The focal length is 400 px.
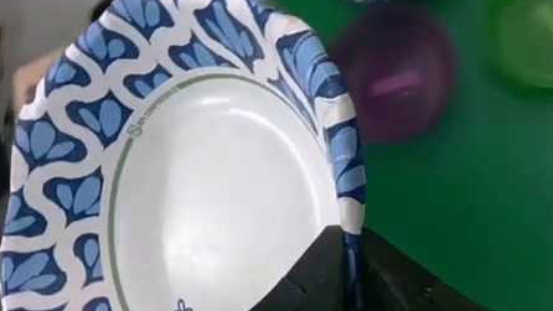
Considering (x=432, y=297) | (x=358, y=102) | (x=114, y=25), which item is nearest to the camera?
(x=432, y=297)

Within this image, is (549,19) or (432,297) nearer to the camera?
(432,297)

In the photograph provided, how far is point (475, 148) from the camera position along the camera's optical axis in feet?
1.086

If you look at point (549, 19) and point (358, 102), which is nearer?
point (549, 19)

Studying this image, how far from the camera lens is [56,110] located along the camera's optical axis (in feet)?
0.553

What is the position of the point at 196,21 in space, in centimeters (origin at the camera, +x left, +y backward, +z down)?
(2.8, -14.6, -4.7)

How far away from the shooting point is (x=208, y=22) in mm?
143

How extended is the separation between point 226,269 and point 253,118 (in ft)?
0.189

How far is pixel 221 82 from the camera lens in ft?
0.520

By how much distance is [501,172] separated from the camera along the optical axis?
1.045 ft

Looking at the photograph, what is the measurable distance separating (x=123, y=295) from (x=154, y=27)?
0.355 ft

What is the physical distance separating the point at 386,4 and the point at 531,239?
245 millimetres

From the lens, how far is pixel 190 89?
167 millimetres

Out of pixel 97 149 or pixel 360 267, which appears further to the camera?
pixel 97 149

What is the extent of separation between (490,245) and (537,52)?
0.538ft

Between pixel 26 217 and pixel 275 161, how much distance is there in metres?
0.103

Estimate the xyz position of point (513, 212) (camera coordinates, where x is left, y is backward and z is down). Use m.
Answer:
(-0.195, -0.311, 0.047)

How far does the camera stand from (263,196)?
146 millimetres

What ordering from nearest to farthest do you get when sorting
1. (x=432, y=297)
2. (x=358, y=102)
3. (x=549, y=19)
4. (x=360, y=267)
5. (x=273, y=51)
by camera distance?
1. (x=432, y=297)
2. (x=360, y=267)
3. (x=273, y=51)
4. (x=549, y=19)
5. (x=358, y=102)

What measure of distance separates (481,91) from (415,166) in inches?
3.37

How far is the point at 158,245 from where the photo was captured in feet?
0.562

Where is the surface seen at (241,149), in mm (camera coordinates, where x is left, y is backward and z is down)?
(13, -155, -2)

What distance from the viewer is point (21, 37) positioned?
2.286 metres
